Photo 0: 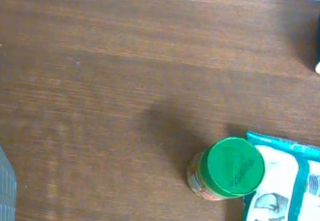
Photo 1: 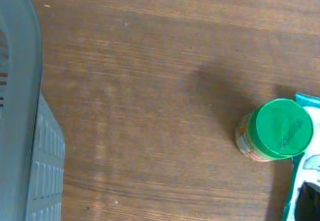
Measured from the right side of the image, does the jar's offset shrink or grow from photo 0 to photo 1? shrink
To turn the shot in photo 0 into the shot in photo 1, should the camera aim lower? yes
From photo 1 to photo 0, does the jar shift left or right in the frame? left
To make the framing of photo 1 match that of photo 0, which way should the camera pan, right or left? right
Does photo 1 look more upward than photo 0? no
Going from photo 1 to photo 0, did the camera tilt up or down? up
